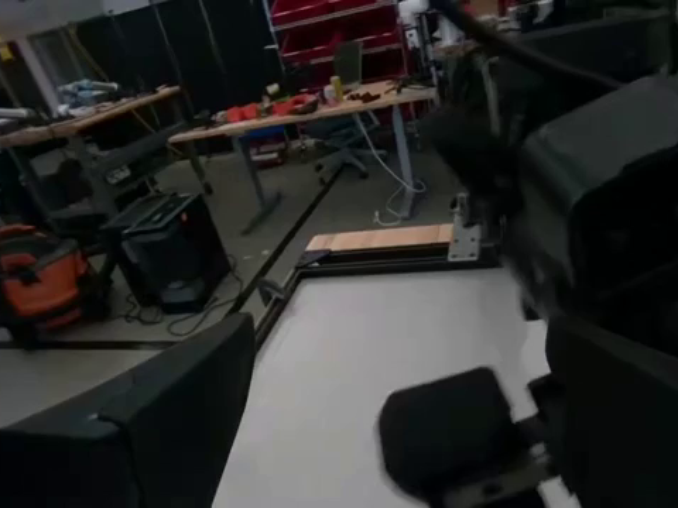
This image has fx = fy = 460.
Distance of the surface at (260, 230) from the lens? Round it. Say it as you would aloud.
three hundred forty-four centimetres
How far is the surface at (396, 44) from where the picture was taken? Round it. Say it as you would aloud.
three hundred eighty-five centimetres
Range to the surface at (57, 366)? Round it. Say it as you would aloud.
two hundred fifty centimetres
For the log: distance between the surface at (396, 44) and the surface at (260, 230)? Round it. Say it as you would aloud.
one hundred ninety-six centimetres
